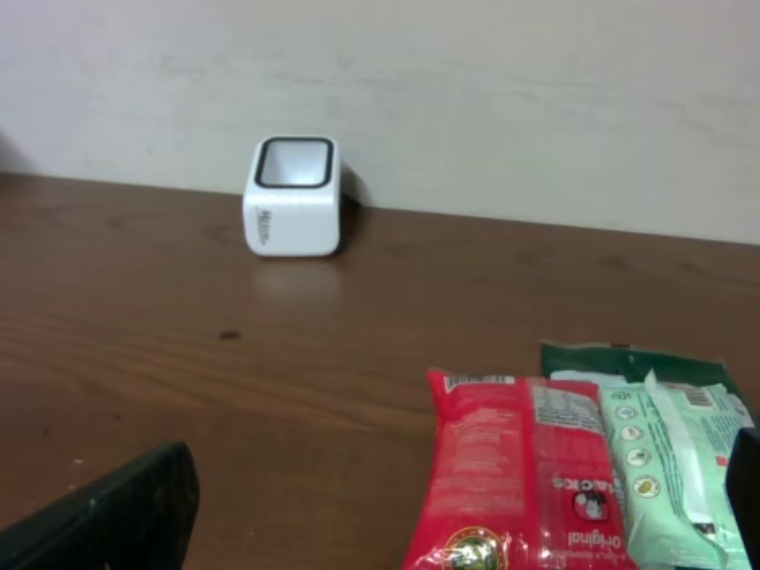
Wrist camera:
Input: To grasp the scanner, what opening width is needed, in millimetres?
Output: The scanner: about 86 mm.
Input: Next: the scanner or the red snack bag, which is closer to the camera?
Output: That's the red snack bag.
Input: i need the depth for the pale green packet
Use millimetres.
Output: The depth is 270 mm.
